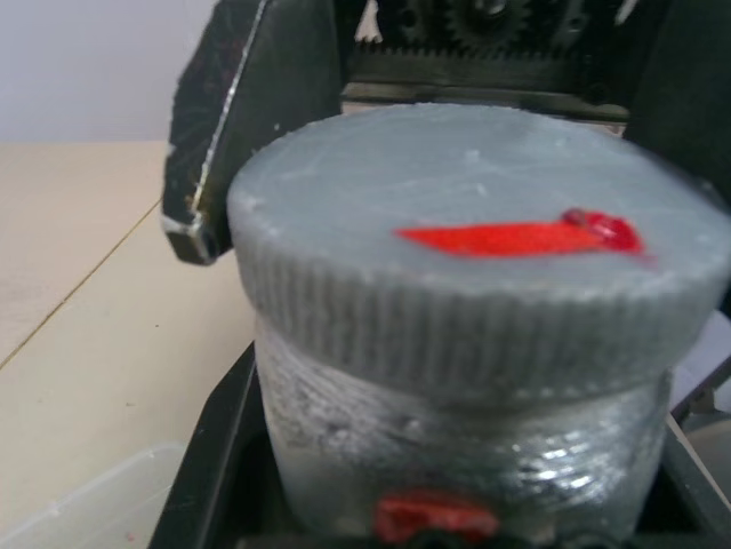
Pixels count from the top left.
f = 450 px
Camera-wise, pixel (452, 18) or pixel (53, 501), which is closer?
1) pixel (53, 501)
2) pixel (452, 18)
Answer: 2
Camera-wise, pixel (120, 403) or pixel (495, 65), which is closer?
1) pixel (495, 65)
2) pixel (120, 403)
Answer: 1
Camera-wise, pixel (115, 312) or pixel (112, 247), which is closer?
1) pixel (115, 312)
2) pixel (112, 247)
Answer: 1
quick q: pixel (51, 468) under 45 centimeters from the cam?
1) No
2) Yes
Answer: 2
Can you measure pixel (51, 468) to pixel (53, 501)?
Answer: 2.0 centimeters
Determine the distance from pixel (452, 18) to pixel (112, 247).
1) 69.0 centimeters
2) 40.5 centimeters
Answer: 2
